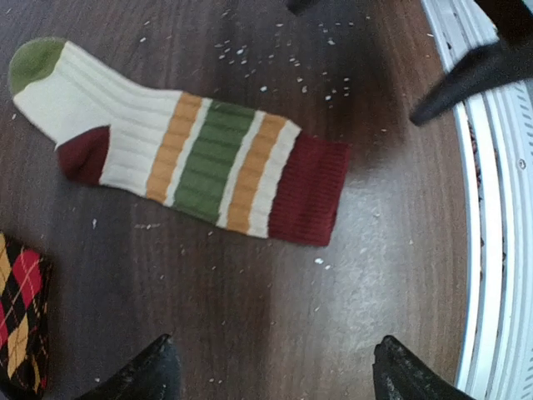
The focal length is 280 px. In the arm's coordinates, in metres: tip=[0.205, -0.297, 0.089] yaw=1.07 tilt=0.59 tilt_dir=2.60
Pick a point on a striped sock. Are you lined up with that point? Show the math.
Striped sock: at (236, 167)
Spot straight below the gripper: (273, 310)
Error right in the image ≈ -0.024 m
Error up in the image ≈ 0.093 m
Image right, in the arm's axes = (cos(yaw), sin(yaw)) = (cos(1.07), sin(1.07)) = (0.480, 0.877)
Image up, in the arm's axes = (-sin(yaw), cos(yaw)) = (-0.877, 0.480)
Move = error right × image right + error up × image up = -0.024 × (0.480, 0.877) + 0.093 × (-0.877, 0.480) = (-0.093, 0.024) m
New position = tip + move = (0.205, -0.297) + (-0.093, 0.024) = (0.112, -0.273) m
Length of the move = √((-0.093)² + 0.024²) = 0.096 m
Lined up (within 0.02 m)? 0.096 ≥ 0.02, so no
